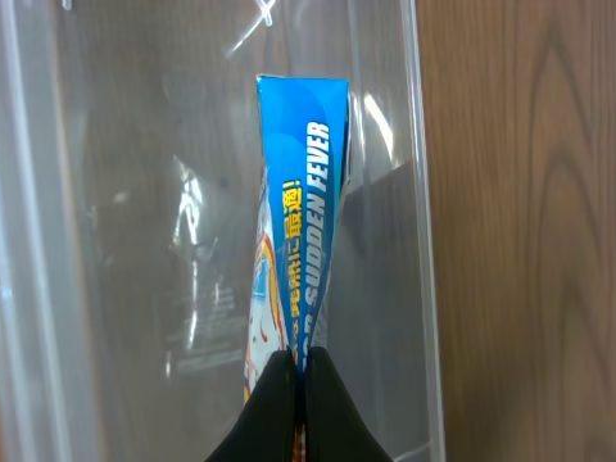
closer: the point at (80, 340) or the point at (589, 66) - the point at (80, 340)
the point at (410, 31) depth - 0.26 meters
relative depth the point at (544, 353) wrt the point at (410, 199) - 0.06 meters
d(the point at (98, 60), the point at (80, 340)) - 0.13 meters
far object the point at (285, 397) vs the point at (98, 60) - the point at (98, 60)
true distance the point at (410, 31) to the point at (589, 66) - 0.18 meters
